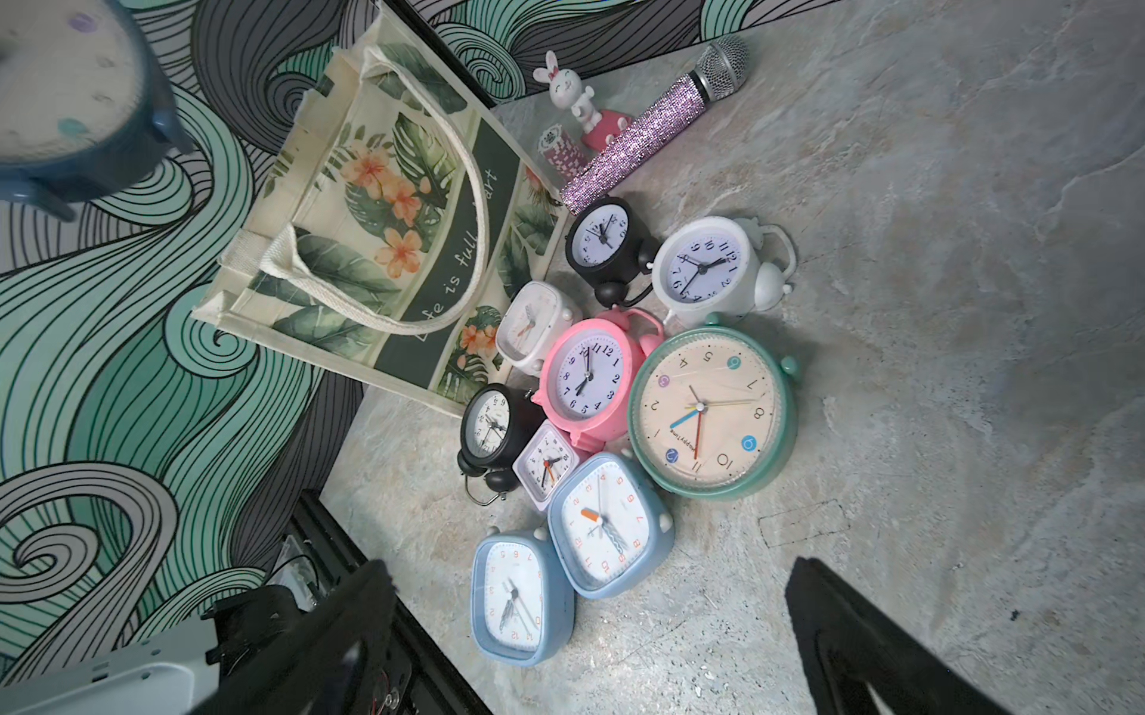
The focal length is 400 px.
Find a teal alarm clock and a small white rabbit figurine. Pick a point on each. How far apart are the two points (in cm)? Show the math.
Teal alarm clock: at (713, 420), depth ~ 30.8 cm
Small white rabbit figurine: at (570, 95), depth ~ 49.8 cm
Gap in the image plane ~ 36.5 cm
Depth gap = 49.8 - 30.8 = 19.0 cm
Total distance = sqrt(gap in the image plane**2 + depth gap**2) = sqrt(36.5**2 + 19.0**2) = 41.1 cm
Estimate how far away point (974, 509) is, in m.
0.23
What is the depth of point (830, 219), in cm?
33.7
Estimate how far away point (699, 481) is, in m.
0.30
